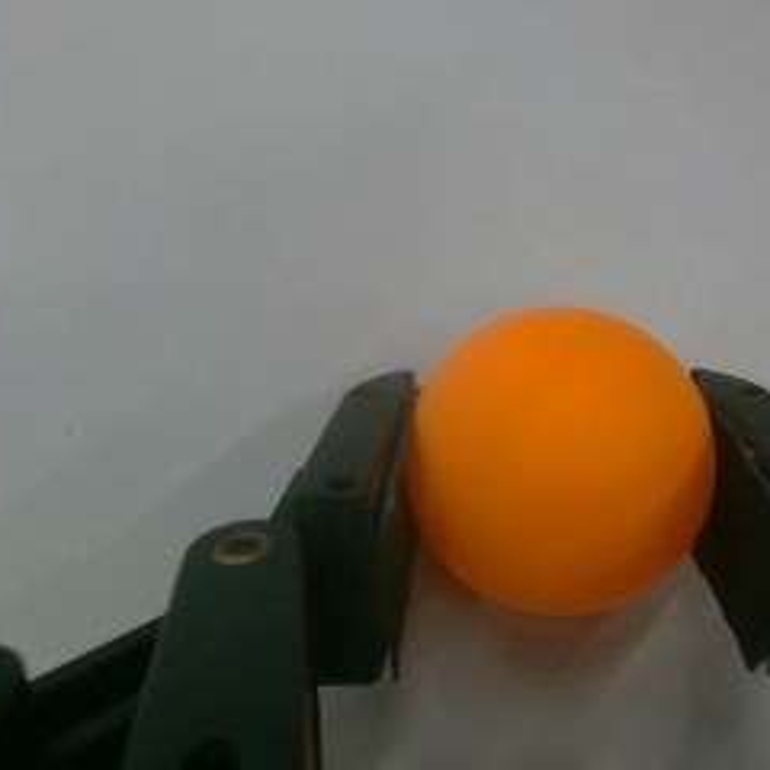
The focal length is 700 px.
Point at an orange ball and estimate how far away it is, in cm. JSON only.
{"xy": [563, 457], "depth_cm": 6.6}
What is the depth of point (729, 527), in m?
0.079
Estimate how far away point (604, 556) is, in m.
0.068
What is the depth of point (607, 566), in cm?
6.8
